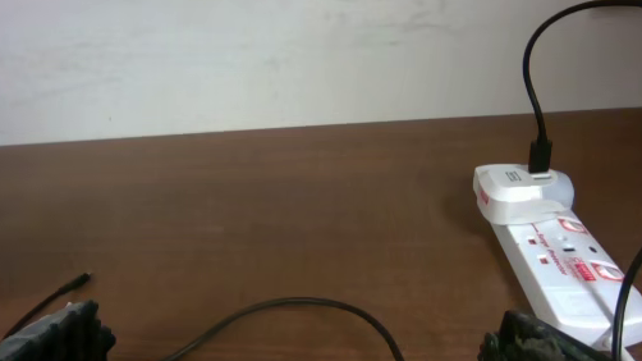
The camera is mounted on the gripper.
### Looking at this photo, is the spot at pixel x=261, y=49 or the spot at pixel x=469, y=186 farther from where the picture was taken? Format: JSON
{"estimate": "spot at pixel x=261, y=49"}

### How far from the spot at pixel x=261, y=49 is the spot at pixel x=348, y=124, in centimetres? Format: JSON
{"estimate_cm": 16.6}

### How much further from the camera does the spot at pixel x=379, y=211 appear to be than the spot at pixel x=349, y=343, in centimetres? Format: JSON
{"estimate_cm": 13.4}

